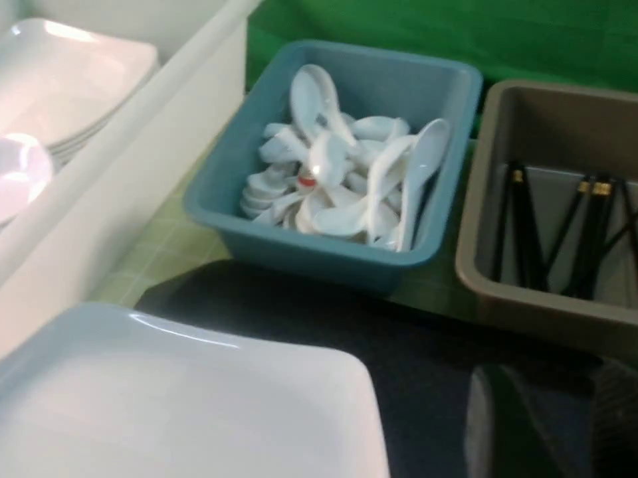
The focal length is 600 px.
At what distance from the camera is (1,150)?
596 millimetres

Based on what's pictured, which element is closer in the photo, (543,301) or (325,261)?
(543,301)

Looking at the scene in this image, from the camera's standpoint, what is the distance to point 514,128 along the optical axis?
0.658 m

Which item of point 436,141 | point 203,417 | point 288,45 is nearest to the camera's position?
point 203,417

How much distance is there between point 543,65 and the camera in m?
0.640

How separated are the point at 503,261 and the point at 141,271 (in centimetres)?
35.5

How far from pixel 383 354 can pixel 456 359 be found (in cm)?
6.3

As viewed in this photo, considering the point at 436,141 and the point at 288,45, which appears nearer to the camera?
the point at 436,141

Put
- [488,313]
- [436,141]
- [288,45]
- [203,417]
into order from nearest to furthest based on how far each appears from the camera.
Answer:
[203,417] < [488,313] < [436,141] < [288,45]

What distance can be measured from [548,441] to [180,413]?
368 mm

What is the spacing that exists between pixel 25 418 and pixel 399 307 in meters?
0.304

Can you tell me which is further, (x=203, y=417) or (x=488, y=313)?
(x=488, y=313)

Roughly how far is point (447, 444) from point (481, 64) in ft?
1.364

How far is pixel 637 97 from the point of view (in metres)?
0.604

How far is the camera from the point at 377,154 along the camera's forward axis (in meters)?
0.602

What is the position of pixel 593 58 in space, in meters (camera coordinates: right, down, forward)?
(0.280, -0.185, 0.615)

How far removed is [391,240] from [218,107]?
28.6 cm

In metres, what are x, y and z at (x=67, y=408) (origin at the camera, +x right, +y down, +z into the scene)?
(-0.169, 0.115, 0.412)

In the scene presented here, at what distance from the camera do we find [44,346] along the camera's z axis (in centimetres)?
44.4

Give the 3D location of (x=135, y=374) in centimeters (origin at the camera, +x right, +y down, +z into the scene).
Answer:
(-13.2, 9.9, 44.0)

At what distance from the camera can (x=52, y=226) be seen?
46.2cm

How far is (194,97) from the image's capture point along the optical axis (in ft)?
2.101

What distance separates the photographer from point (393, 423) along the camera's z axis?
47.7cm
